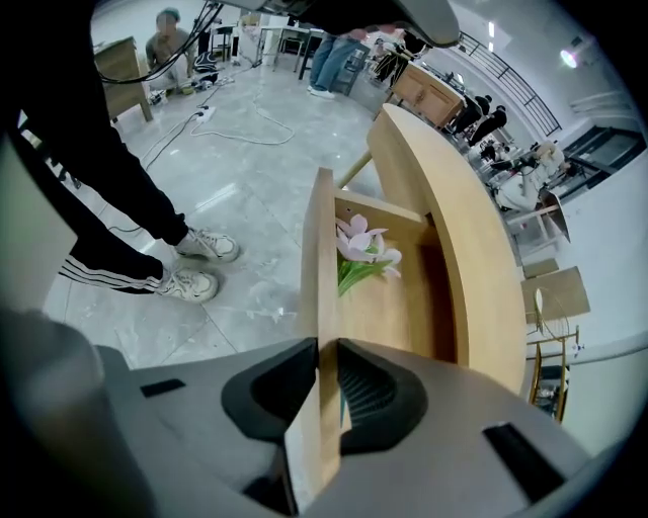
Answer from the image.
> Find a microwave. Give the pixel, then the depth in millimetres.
This photo doesn't show any microwave.
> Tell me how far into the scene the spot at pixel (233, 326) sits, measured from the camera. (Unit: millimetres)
439 mm.
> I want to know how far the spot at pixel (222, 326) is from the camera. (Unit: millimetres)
427 mm.
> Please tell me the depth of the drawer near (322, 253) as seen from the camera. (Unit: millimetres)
119 mm.
